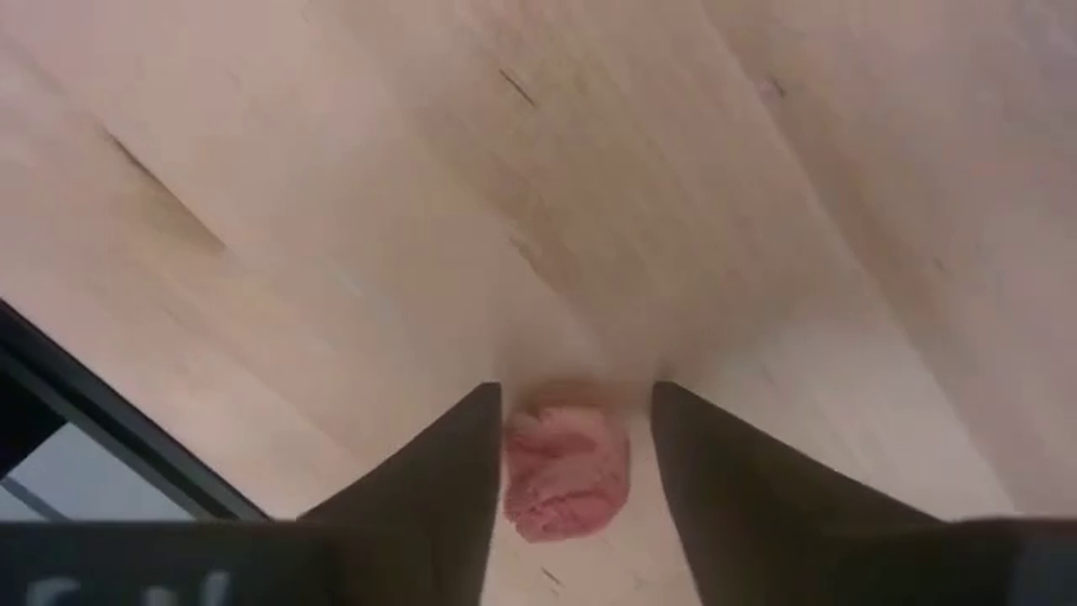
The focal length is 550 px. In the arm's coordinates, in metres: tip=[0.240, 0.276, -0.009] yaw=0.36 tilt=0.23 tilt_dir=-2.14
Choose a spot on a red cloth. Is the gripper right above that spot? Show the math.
Red cloth: at (566, 436)
Where the gripper would land: (587, 400)
Error right in the picture: about -0.002 m
Error up in the picture: about -0.002 m
Picture right, in the arm's axes = (cos(yaw), sin(yaw)) = (cos(0.36), sin(0.36)) = (0.936, 0.352)
Picture up, in the arm's axes = (-sin(yaw), cos(yaw)) = (-0.352, 0.936)
Move = error right * picture right + error up * picture up = -0.002 * (0.936, 0.352) + (-0.002) * (-0.352, 0.936) = (-0.001, -0.003) m
New position = tip + move = (0.240, 0.276) + (-0.001, -0.003) = (0.239, 0.273) m
Length of the move = sqrt((-0.001)^2 + (-0.003)^2) = 0.003 m
Lined up (within 0.02 m)? 0.003 < 0.02, so yes
